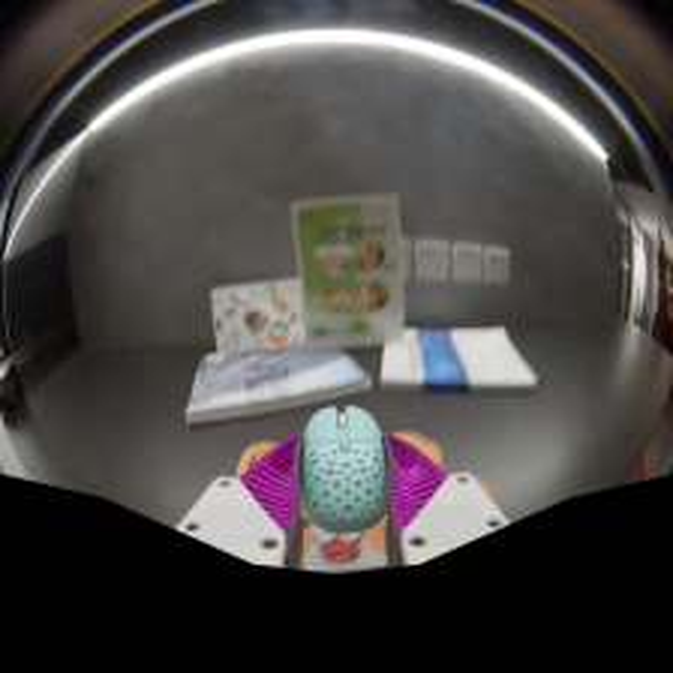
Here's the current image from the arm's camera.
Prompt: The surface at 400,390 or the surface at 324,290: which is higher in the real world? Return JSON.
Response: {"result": "surface at 324,290"}

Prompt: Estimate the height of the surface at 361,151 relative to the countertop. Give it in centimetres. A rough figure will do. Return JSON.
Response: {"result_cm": 46}

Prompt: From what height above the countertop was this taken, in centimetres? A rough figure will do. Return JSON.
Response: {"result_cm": 24}

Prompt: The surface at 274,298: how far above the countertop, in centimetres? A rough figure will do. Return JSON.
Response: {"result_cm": 11}

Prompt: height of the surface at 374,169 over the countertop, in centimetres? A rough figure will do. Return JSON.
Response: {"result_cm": 41}

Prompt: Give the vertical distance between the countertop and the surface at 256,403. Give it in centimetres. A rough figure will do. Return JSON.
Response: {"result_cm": 2}

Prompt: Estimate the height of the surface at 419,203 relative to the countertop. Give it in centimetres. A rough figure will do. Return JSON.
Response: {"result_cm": 33}

